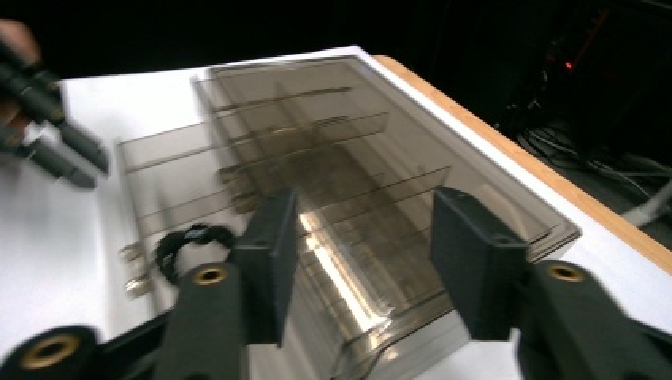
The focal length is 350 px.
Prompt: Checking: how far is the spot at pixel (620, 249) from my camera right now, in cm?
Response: Somewhere near 31.5 centimetres.

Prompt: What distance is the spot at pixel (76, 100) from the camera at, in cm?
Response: That's 38.4 centimetres.

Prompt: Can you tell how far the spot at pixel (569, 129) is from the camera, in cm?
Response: 183.0 centimetres from the camera.

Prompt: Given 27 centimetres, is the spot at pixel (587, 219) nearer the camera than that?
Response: no

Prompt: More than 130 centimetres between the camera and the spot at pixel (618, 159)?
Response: yes

